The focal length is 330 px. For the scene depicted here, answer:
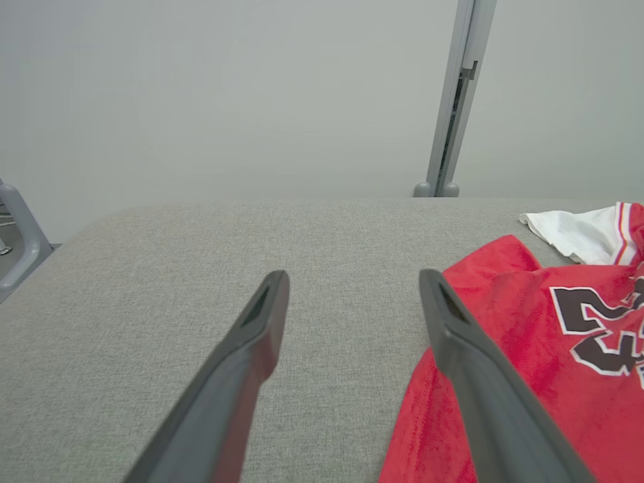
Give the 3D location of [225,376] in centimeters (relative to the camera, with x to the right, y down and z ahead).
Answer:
(-1.9, 2.8, 7.1)

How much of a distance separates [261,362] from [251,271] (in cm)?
23.7

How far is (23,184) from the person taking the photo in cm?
75.1

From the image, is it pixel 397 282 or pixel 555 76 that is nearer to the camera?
pixel 397 282

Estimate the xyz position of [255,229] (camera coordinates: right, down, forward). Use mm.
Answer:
(-72, -12, 377)

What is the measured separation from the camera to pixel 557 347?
210 mm

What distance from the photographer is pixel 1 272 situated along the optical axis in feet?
3.030

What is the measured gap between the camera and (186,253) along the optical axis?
34.5cm

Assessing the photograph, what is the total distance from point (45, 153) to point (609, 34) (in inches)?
45.58

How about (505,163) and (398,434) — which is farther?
(505,163)

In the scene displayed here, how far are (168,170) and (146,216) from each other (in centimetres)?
36.1

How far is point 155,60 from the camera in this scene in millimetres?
613

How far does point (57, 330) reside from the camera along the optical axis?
0.912 feet

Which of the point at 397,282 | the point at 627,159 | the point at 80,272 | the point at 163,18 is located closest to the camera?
the point at 397,282

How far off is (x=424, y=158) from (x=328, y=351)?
0.605m

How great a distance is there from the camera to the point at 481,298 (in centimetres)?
22.4

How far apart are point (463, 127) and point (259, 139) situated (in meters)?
0.439

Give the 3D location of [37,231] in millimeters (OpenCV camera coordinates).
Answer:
(-669, -23, 839)

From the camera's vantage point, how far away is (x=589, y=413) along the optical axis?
0.565ft

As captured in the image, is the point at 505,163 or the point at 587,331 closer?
the point at 587,331

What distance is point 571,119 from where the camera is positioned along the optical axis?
0.664m

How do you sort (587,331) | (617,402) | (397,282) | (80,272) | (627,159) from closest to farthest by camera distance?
(617,402), (587,331), (397,282), (80,272), (627,159)

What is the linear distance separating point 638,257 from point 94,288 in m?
0.492
